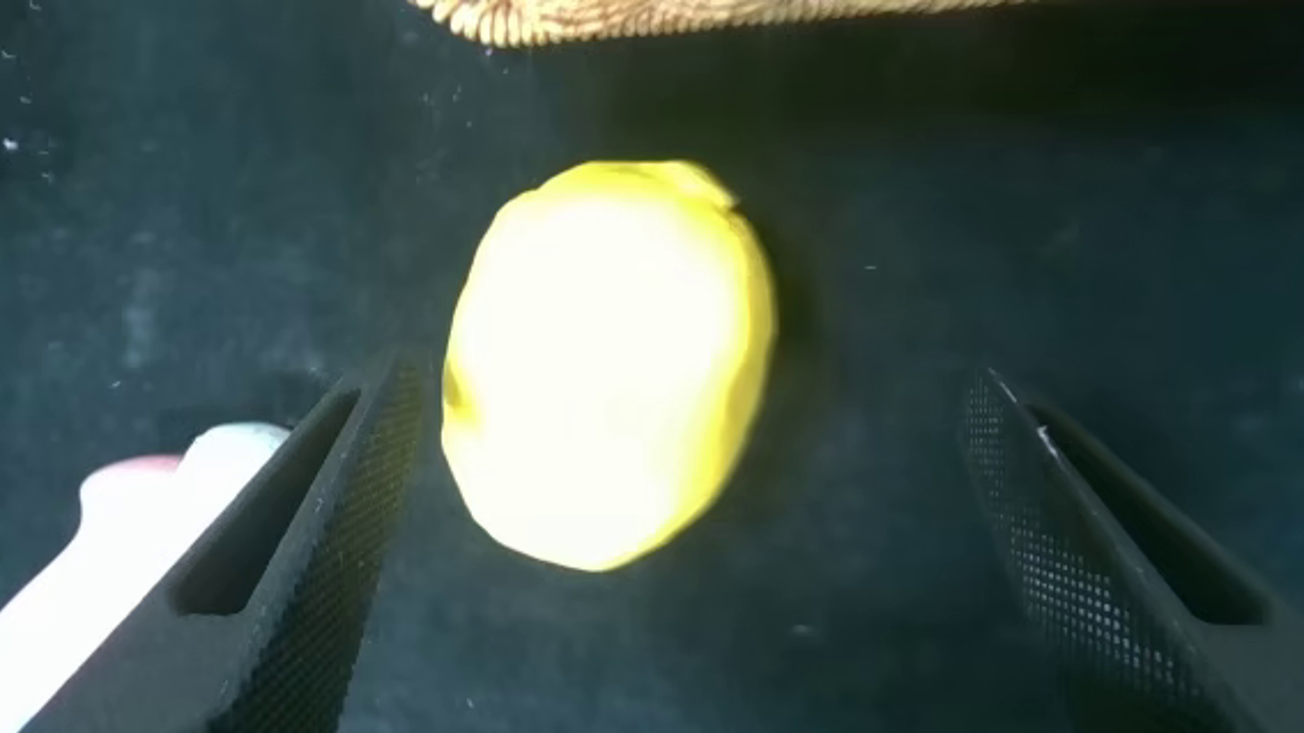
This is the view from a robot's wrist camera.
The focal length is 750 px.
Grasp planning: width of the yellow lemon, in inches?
2.2 in
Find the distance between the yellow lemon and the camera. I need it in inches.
4.7 in
